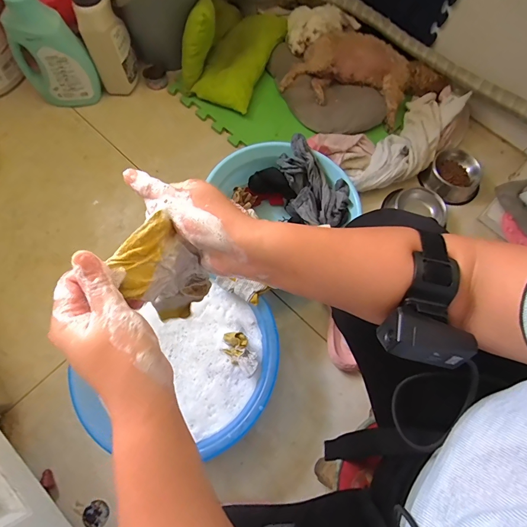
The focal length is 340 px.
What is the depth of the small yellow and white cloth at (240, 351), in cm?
64.0
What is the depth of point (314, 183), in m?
0.73
